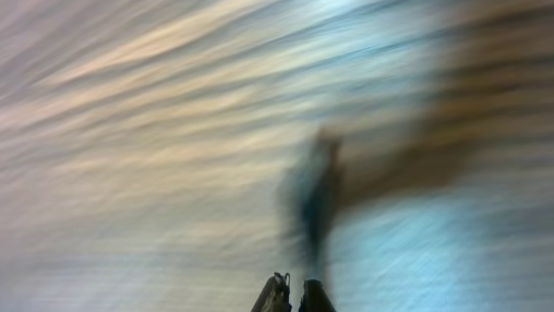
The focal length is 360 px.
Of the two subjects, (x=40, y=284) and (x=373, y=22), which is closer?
(x=373, y=22)

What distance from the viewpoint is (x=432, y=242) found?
9.9cm

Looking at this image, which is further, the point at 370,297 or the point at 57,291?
the point at 57,291

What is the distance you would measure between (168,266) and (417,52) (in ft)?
0.40

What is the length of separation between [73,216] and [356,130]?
13.0 centimetres

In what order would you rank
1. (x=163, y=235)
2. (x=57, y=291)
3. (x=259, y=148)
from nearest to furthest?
1. (x=259, y=148)
2. (x=163, y=235)
3. (x=57, y=291)

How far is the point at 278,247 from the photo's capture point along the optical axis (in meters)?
0.12

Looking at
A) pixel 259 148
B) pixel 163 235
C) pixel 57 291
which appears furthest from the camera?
pixel 57 291

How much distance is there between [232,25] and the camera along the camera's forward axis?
0.324 ft

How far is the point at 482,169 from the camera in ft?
0.29

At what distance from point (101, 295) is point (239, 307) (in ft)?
0.25

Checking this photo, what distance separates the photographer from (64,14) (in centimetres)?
11.9

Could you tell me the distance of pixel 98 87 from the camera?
0.410 ft

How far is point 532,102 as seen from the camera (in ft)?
0.26

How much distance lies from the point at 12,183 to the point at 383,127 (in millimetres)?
164

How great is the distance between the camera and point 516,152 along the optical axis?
0.08m

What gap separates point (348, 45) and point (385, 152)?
0.03 metres

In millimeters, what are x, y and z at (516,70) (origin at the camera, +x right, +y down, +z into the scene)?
(54, -20, 77)

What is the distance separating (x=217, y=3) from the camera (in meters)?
0.10

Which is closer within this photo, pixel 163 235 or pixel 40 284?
pixel 163 235

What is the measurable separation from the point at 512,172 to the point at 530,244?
0.02 m

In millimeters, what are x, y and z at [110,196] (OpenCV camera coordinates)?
(-65, 16, 144)

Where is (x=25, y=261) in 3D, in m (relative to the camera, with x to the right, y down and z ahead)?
(-0.128, 0.054, 0.187)
